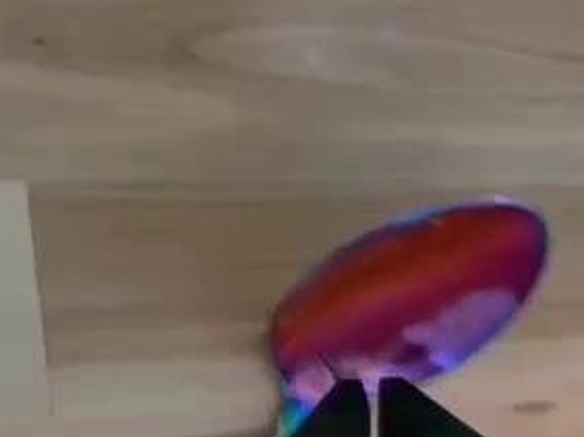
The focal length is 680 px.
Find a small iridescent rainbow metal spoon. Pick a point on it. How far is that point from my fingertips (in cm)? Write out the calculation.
Where the fingertips would meet: at (373, 409), depth: about 10.9 cm
Small iridescent rainbow metal spoon: at (417, 297), depth: about 12.1 cm
Forward = object depth - fingertip depth = 12.1 - 10.9 = 1.2 cm
Right of the fingertips: about 0.9 cm
Down from the fingertips: about -1.8 cm
Distance = sqrt(forward^2 + right^2 + down^2) = sqrt(1.2^2 + 0.9^2 + (-1.8)^2) = 2.3 cm
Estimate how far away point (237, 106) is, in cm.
10.1
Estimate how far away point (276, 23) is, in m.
0.096
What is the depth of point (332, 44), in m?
0.100
